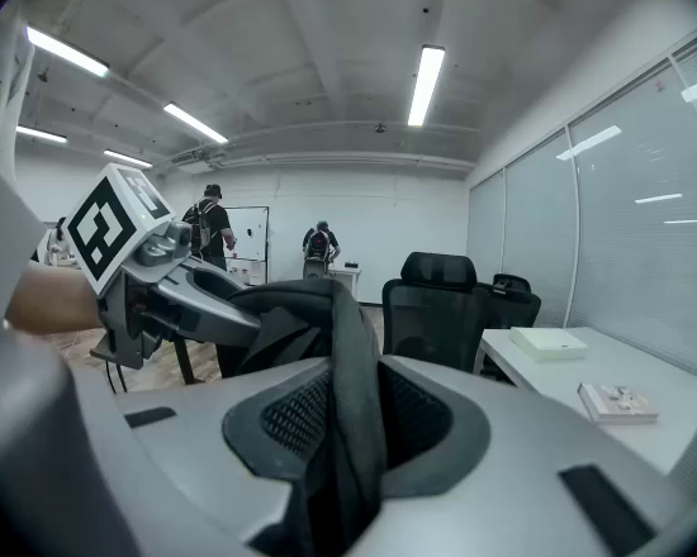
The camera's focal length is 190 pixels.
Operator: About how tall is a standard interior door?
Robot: A standard interior door is about 2 meters tall, or roughly 80 inches.
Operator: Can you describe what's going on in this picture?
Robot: A gray gripper holds some dark fabric in the foreground of a white-walled office, with people wearing backpacks standing at the back, and black chairs and a white table to the right.
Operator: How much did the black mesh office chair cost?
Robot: I can't tell what the chair cost from a photo.
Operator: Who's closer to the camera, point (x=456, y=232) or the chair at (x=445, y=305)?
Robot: Pretty sure it's the chair at (x=445, y=305).
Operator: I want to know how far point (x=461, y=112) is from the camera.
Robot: Maybe 2.16m.
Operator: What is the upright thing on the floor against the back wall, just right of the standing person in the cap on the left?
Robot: A whiteboard
